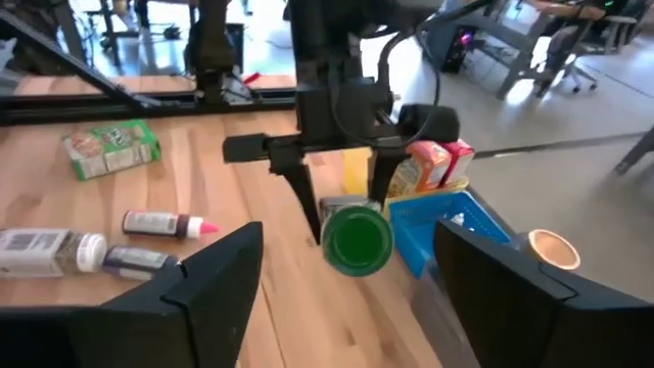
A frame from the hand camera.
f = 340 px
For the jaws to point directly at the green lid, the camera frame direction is down.
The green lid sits 20 centimetres from the camera.
